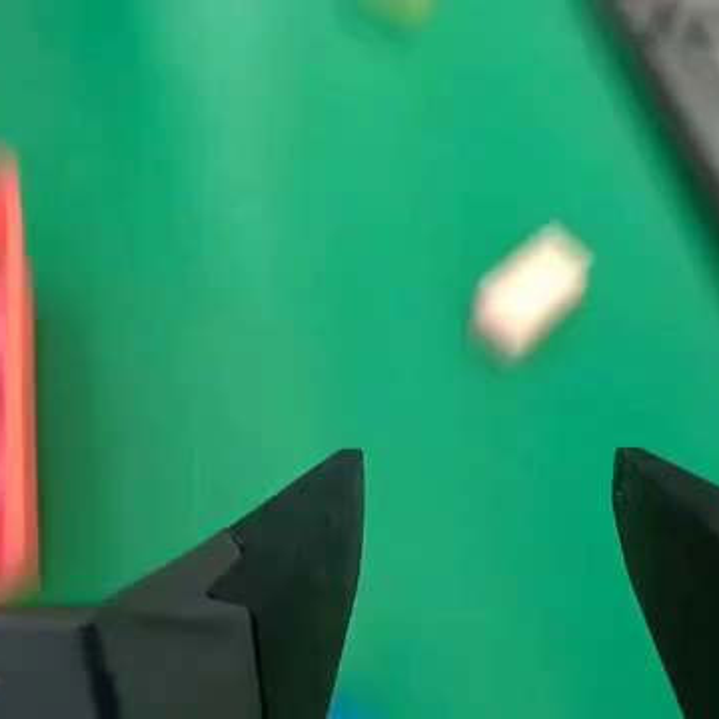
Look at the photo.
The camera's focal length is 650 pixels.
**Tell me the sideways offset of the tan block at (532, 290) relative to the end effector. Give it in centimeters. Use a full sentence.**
The side-to-side move that centers the gripper on the tan block at (532, 290) is 4.2cm to the right.

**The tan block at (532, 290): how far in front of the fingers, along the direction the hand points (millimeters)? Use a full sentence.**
Along where the gripper points, the separation between its tips and the tan block at (532, 290) is 211mm.

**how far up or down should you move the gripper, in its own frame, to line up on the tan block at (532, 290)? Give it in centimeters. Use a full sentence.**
The gripper's vertical error to the tan block at (532, 290), expressed in its own frame, is 2.3cm down.

